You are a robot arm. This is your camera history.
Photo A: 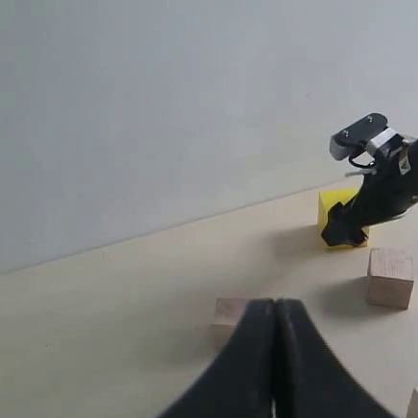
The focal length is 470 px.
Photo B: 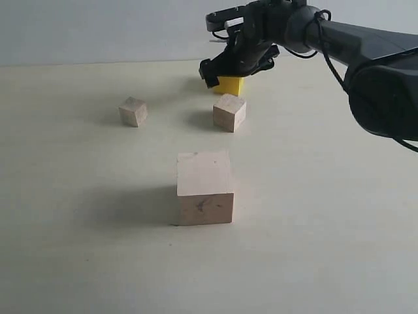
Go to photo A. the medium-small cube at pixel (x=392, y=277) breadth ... 51 mm
